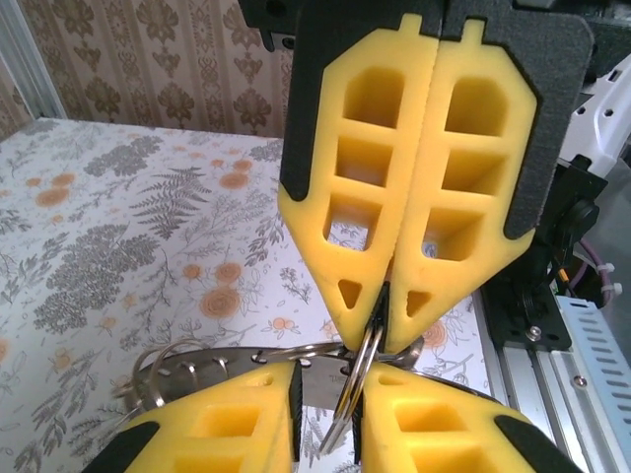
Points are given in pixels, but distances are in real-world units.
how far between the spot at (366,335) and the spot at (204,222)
425 mm.
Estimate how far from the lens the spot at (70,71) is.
678 mm.
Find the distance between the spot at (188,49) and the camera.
620 mm.
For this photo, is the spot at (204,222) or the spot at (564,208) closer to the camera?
The spot at (564,208).
